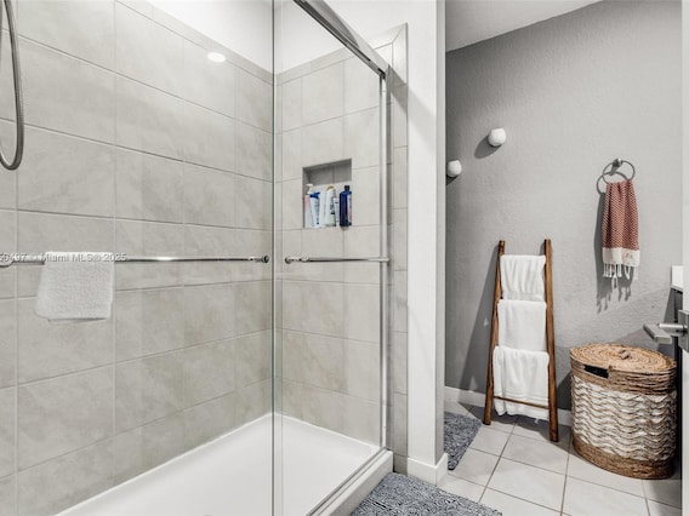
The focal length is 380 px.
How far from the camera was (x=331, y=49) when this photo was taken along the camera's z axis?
1470 mm

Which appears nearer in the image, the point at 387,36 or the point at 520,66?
the point at 387,36

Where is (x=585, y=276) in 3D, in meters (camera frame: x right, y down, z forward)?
(1.38, 0.11, 2.11)

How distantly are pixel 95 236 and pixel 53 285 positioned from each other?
1.11ft

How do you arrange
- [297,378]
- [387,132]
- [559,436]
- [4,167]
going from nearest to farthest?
[4,167]
[297,378]
[387,132]
[559,436]

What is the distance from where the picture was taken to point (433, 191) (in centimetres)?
164

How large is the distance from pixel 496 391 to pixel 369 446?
94 cm

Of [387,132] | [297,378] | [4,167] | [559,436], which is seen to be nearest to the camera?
[4,167]

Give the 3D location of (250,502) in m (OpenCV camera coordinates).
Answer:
(-0.33, 0.87, 1.36)

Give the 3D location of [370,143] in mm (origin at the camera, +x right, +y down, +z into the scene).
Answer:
(117, -502, 1651)

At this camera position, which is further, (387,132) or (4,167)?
(387,132)

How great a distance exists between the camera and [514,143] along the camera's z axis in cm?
232

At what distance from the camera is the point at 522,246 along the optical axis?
2292 mm

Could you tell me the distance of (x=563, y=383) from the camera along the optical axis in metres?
2.18

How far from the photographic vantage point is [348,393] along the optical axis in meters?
1.57

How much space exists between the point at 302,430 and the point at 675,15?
269cm

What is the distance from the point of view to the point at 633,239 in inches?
74.7

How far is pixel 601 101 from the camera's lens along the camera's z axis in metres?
2.05

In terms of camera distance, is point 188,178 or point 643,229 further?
point 643,229

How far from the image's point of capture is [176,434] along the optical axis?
1.45 meters

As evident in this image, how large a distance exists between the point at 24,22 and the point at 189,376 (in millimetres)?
1206

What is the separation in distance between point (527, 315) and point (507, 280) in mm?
235

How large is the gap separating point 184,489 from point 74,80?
1420 millimetres
